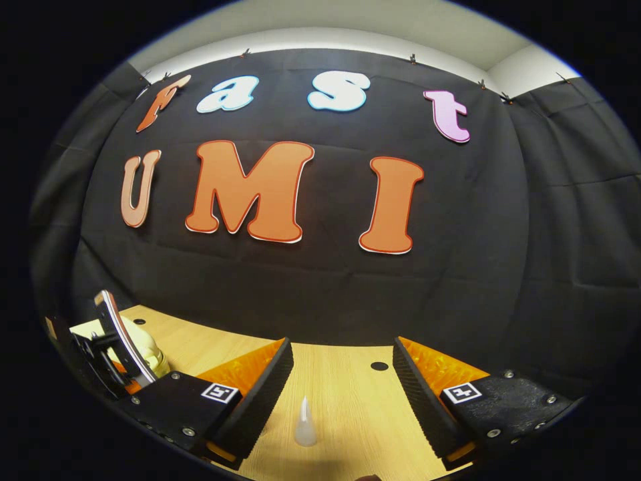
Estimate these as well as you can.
What is the depth value of the spot at pixel (475, 198)? Report lengths in cm. Reply in plain English.
It's about 56.1 centimetres away.
How far is the spot at pixel (366, 290) from me, looking through this camera? Report lengths in cm. Reply in plain English.
That's 57.8 centimetres.
camera to the spot at pixel (192, 140) distance pls
Report lengths in cm. Reply in plain English.
Estimated at 52.2 centimetres.
What distance is there between the spot at pixel (435, 116) and the spot at pixel (475, 198)? Report lengths in cm. Reply in plain English.
About 34.9 centimetres, straight-line.
